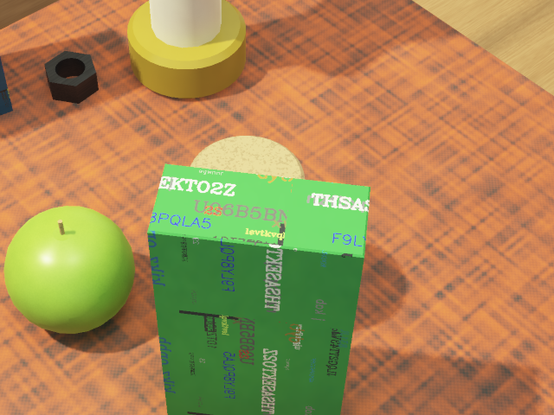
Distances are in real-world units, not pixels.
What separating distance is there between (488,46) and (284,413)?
1.446 metres

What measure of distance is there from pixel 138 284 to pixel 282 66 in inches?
8.32

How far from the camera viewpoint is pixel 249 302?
18.54 inches

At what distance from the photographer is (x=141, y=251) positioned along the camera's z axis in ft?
2.097

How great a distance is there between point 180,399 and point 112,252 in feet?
0.286

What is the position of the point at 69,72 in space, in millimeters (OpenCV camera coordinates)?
(-145, -95, 732)

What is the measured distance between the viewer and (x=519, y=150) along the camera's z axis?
702 millimetres

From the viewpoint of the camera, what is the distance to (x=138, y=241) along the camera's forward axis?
0.644 metres

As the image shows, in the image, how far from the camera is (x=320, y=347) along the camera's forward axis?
1.616ft

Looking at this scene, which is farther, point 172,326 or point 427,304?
point 427,304

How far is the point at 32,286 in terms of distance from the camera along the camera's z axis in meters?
0.556

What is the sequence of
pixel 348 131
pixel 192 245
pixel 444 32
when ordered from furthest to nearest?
pixel 444 32 > pixel 348 131 > pixel 192 245

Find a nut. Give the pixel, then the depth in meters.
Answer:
[69,68], 0.729 meters

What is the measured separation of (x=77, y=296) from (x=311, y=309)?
0.149 meters

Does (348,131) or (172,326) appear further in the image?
(348,131)

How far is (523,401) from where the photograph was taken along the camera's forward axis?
580 millimetres

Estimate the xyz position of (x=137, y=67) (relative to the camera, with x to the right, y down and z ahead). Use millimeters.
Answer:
(-96, -97, 719)

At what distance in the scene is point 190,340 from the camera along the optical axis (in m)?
0.502
